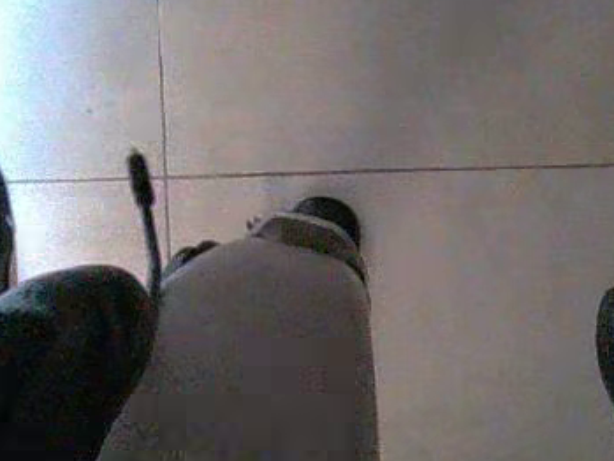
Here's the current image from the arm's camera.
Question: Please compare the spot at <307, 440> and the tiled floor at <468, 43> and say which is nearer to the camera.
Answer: the spot at <307, 440>

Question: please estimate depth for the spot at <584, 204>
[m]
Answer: 0.576 metres

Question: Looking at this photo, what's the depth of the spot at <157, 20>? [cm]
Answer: 58.5 centimetres

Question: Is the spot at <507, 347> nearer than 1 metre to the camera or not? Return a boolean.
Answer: true

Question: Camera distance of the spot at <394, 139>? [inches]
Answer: 22.8 inches

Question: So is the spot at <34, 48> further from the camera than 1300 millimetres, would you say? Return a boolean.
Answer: false

